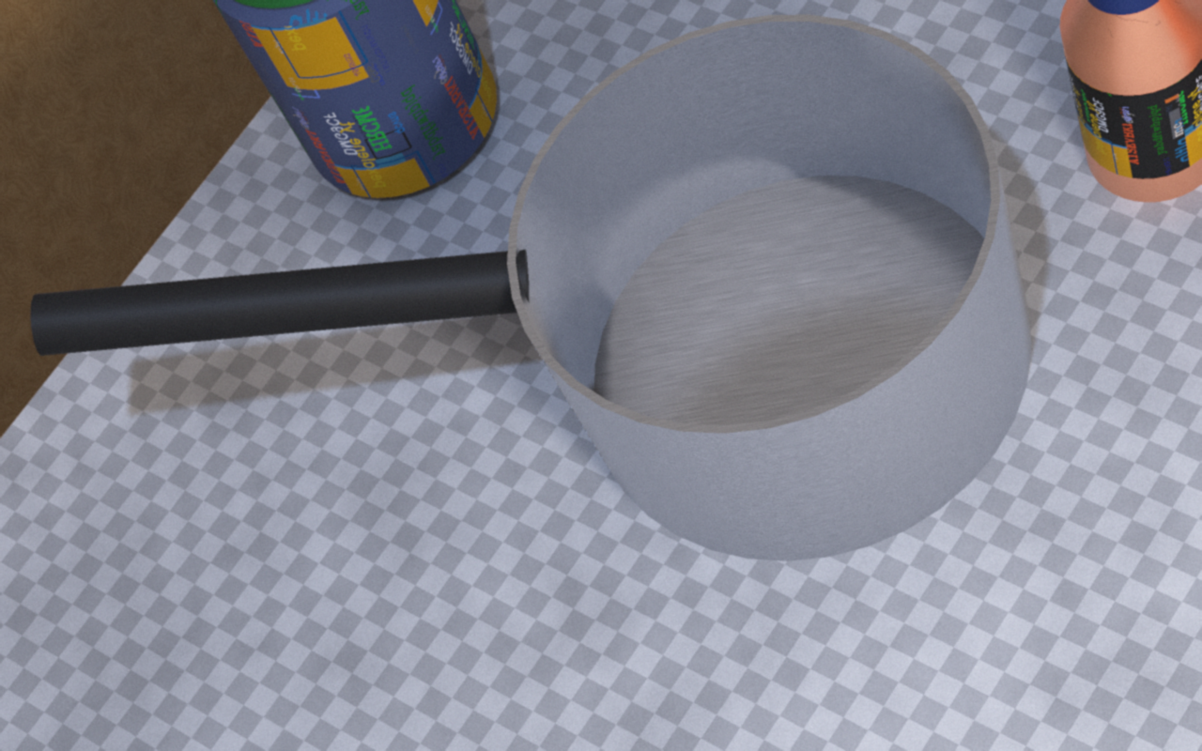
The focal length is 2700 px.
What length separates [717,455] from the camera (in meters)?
0.884

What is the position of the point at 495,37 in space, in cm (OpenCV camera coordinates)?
(-4.3, -13.9, 111.1)

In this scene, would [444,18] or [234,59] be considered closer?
[444,18]

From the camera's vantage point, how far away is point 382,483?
1.011 meters

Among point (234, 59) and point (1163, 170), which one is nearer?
point (1163, 170)

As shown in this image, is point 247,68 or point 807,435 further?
point 247,68

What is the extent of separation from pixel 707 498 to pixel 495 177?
0.212 metres

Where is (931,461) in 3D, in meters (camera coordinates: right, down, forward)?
(0.112, 0.029, 0.915)

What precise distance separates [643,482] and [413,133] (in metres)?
0.193

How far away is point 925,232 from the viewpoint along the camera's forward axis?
99.9 centimetres

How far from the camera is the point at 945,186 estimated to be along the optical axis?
990mm

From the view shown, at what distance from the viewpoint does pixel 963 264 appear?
0.987m

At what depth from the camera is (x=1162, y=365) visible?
94.8 cm

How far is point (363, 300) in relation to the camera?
3.047ft

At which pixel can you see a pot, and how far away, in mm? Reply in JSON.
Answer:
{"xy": [716, 286], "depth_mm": 1011}

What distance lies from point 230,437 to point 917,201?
0.278 m

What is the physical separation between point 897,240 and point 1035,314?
0.061 meters

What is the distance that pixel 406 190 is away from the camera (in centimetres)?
107.0
